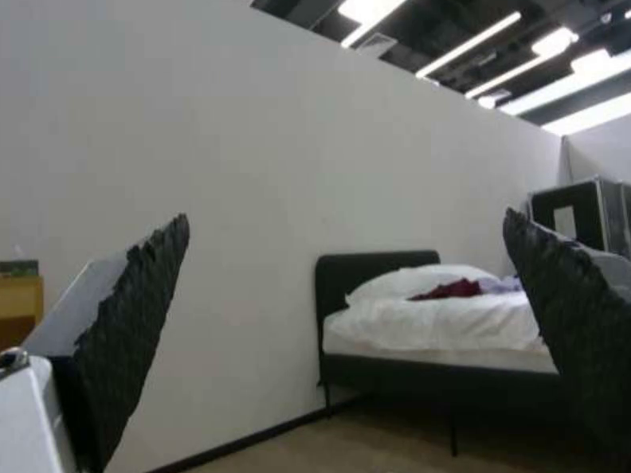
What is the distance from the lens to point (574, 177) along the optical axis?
17.426ft

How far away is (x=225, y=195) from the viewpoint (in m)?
2.282

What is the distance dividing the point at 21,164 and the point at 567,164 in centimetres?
608.1

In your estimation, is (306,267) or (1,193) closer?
(1,193)

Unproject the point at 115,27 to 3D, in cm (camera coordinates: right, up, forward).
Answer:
(-102.8, 81.0, 199.7)

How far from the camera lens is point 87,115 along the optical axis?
1.877 meters

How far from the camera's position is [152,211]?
2024mm

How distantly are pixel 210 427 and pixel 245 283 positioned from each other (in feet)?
2.025

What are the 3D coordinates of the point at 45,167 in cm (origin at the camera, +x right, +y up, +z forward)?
(-122.4, 23.4, 175.7)

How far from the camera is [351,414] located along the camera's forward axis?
2.495 meters

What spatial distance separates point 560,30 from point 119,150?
21.674 feet

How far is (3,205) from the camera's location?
1.656 meters

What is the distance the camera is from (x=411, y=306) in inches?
81.94

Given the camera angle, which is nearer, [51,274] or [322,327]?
[51,274]

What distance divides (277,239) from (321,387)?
78.9 cm

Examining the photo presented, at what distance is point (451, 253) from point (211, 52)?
245.7 cm

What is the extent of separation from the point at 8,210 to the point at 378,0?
178.69 inches

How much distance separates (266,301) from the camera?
7.820 feet

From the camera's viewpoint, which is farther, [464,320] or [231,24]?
[231,24]

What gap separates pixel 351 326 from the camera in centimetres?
237.6

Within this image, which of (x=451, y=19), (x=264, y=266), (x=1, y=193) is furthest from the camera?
(x=451, y=19)

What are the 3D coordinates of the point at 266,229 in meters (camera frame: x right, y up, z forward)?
(-0.302, 0.031, 2.423)

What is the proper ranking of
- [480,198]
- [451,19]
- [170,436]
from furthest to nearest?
[451,19] → [480,198] → [170,436]
